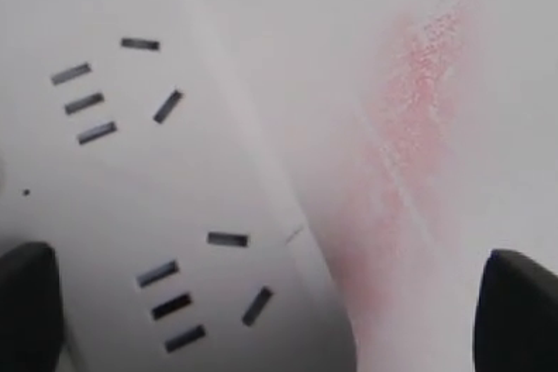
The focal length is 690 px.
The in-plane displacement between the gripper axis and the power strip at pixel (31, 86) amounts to 4.4 cm to the left and 3.7 cm up.
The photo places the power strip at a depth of 13.1 cm.
